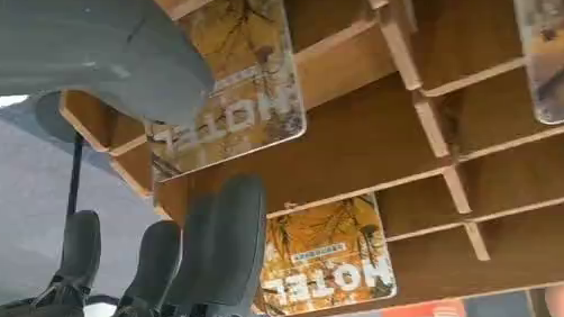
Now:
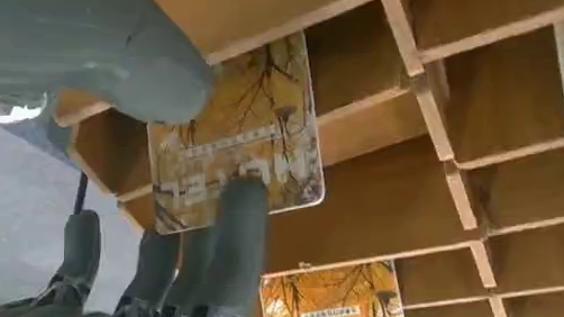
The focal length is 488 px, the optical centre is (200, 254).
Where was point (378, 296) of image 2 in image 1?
[361, 231]
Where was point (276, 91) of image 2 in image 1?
[255, 34]
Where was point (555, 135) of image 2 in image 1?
[512, 56]
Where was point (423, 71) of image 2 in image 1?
[386, 3]
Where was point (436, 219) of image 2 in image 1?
[411, 149]
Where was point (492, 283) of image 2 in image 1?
[466, 209]
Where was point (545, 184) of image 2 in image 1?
[510, 109]
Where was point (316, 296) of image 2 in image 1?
[304, 237]
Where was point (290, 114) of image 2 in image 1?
[269, 54]
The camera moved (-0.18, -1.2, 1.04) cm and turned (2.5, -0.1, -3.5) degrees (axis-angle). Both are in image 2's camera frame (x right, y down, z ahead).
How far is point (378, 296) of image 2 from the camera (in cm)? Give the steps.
Match in image 1: (361, 231)
Lens distortion: small
With the camera's turn undone = (361, 231) rotated by (-2.5, 0.1, 3.5) degrees = (362, 262)
Shift in y = 262 − 296 = -34 px
Pixels from centre = 262 − 254 = 8 px
Depth = (focal length × move down − pixels from centre × move ahead) / shift = (488 × (-1.2) − 8 × 1.04) / (-34) = (-585.6 − 8.32) / (-34) = -593.92 / (-34) = 17.5 cm
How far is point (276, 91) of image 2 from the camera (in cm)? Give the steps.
Match in image 1: (255, 34)
Lens distortion: small
With the camera's turn undone = (255, 34) rotated by (-2.5, 0.1, 3.5) degrees = (267, 63)
Shift in y = 63 − 91 = -28 px
Pixels from centre = 63 − 254 = -191 px
Depth = (focal length × move down − pixels from centre × move ahead) / shift = (488 × (-1.2) − (-191) × 1.04) / (-28) = (-585.6 − (-198.64)) / (-28) = -386.96 / (-28) = 13.8 cm
